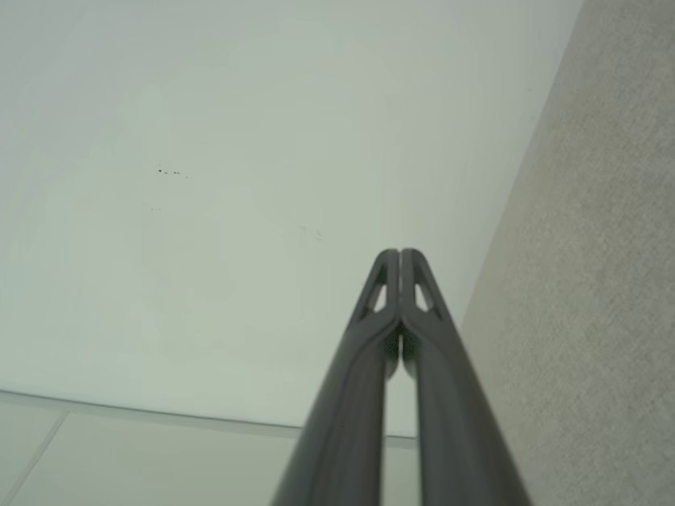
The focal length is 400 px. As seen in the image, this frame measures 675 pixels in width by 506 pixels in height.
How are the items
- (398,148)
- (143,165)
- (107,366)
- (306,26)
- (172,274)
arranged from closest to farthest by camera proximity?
1. (306,26)
2. (398,148)
3. (143,165)
4. (172,274)
5. (107,366)

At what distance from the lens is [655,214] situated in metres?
0.176

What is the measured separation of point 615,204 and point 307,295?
67.0cm

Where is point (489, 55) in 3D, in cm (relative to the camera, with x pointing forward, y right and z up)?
(48.8, 20.2, 26.5)

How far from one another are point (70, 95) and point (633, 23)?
0.736 m

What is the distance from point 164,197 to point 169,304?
0.859ft

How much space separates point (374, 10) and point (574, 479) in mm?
533

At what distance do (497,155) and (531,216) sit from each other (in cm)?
27.4

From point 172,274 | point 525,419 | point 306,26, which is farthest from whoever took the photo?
point 172,274

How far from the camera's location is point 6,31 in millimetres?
594

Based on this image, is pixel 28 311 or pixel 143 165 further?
pixel 28 311

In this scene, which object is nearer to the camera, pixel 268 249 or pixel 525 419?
pixel 525 419

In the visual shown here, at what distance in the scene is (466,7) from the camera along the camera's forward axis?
46.1 centimetres

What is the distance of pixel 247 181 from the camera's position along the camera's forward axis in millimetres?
684

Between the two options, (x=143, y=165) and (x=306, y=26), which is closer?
(x=306, y=26)

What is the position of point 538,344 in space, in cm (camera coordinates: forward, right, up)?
(28.8, 15.6, -7.1)

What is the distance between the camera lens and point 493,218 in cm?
63.7

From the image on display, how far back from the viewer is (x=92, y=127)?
66.7 cm

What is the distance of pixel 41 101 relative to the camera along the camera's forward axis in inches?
25.78

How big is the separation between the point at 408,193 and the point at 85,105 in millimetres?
520

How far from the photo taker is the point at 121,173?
714 millimetres

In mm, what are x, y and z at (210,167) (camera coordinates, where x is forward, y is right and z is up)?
(677, -207, 143)

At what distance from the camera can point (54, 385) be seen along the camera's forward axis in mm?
1051
